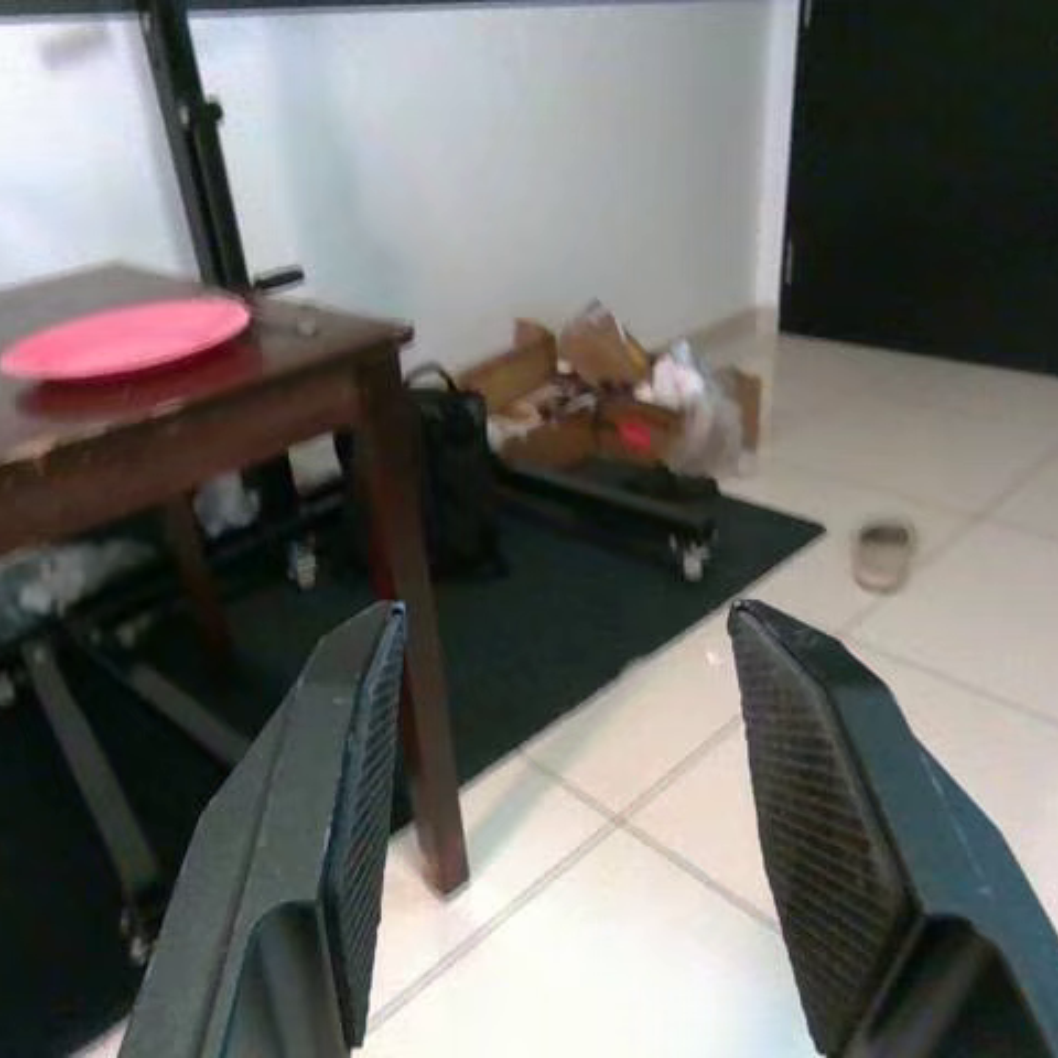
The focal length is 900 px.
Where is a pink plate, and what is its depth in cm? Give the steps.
Position in the image: (128, 340)
Opposite edges: (0, 367), (250, 314)
Size in pixels = sqrt((250 - 0)^2 + (367 - 314)^2) = 256 px
Real size: about 19.8 cm
Depth = focal length * real size / size in pixels = 900 * 19.8 / 256 = 69.6 cm
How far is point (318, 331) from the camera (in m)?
0.747
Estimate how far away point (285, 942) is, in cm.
6.7
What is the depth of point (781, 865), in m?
0.092
